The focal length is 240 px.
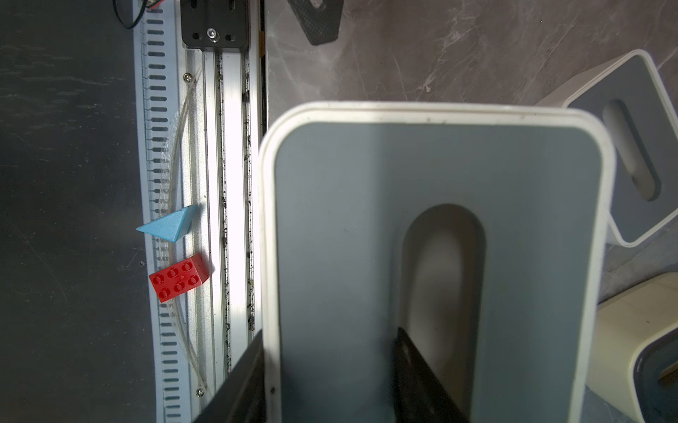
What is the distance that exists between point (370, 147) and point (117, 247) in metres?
0.336

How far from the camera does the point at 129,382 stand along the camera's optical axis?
0.290m

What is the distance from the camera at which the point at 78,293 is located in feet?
0.906

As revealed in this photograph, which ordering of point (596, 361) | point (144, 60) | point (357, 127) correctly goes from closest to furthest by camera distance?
point (357, 127) → point (144, 60) → point (596, 361)

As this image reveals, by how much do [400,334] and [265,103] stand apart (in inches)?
10.90

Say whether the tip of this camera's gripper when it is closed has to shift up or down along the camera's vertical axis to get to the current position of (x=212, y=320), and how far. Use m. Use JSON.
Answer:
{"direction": "down", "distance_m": 0.083}

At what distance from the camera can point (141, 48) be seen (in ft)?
0.869

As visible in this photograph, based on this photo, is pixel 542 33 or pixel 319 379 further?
pixel 542 33

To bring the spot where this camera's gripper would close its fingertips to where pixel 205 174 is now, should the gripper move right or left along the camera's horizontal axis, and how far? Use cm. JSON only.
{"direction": "left", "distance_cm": 15.0}

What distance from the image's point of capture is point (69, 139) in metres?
0.264

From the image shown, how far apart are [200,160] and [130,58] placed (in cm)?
12.5

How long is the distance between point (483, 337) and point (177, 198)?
311mm

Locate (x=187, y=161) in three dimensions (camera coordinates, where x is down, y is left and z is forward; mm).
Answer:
(-50, 169, 278)

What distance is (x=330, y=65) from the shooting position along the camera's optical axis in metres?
0.286

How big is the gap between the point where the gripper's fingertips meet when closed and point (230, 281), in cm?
24.0

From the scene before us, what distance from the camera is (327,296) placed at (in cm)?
8.0

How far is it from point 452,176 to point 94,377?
17.08 inches

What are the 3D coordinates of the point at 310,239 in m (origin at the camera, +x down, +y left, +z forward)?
(0.010, 0.007, 0.077)

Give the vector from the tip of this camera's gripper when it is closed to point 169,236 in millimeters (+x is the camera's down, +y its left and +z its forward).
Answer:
(-21, 172, 157)

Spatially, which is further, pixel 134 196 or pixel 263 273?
pixel 134 196

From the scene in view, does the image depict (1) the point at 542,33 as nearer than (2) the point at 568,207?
No

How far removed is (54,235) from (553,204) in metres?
0.435

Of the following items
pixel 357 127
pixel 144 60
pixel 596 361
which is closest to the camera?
pixel 357 127

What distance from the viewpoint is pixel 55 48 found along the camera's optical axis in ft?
0.842

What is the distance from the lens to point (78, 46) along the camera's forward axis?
259 mm

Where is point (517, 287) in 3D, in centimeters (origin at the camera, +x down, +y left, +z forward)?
(2.7, -6.7, 8.5)

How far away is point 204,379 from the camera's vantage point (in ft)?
0.978
